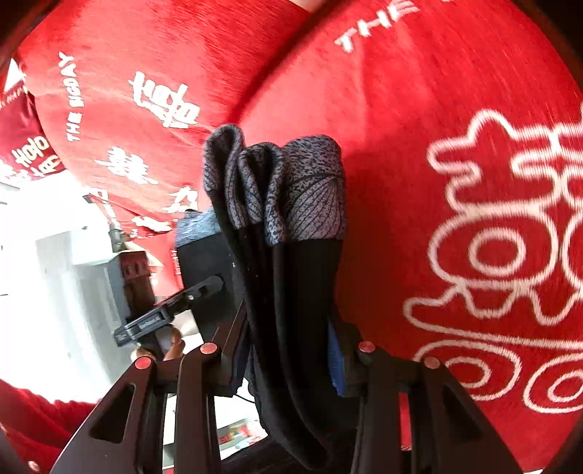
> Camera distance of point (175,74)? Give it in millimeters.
Maybe 225 millimeters.
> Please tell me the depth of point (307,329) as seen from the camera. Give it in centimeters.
Maybe 9.3 centimeters.
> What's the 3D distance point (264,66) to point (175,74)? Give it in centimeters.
Roughly 13.5 centimeters in a straight line.
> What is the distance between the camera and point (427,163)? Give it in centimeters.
Depth: 12.1 centimeters.
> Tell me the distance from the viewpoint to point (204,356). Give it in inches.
I'd estimate 2.7 inches.
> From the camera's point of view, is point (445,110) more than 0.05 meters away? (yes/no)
Yes
